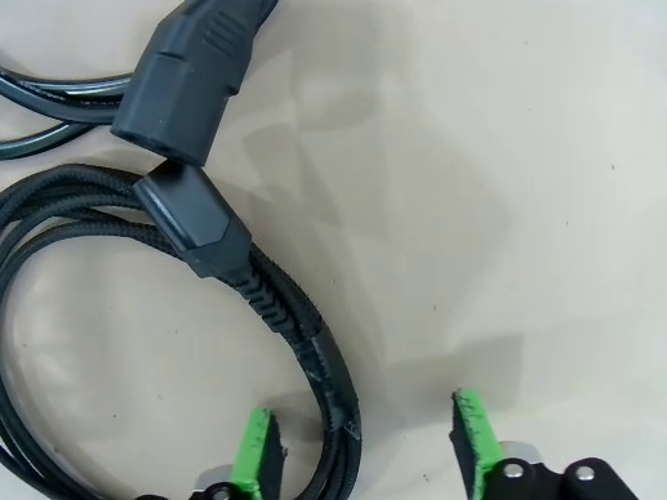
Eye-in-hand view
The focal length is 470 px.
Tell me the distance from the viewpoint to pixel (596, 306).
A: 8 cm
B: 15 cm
B
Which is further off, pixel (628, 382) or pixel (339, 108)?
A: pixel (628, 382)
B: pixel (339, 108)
A
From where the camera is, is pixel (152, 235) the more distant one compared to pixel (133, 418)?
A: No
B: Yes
A
